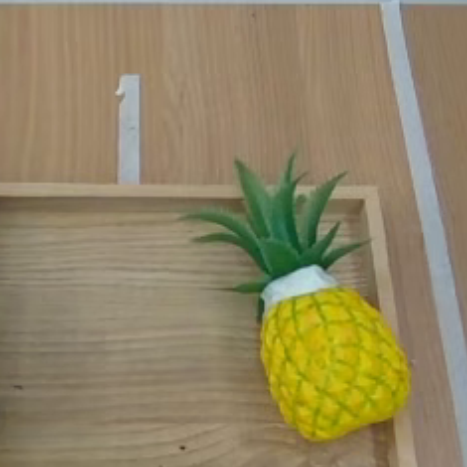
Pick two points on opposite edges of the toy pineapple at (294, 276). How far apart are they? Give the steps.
Actual span ≈ 12.0 cm
Edge pixels: (259, 179), (349, 429)
Span in pixels = √((349 - 259)² + (429 - 179)²) = 266 px
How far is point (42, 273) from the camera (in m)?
0.392
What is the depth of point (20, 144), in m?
0.435
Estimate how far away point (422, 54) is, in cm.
46.8
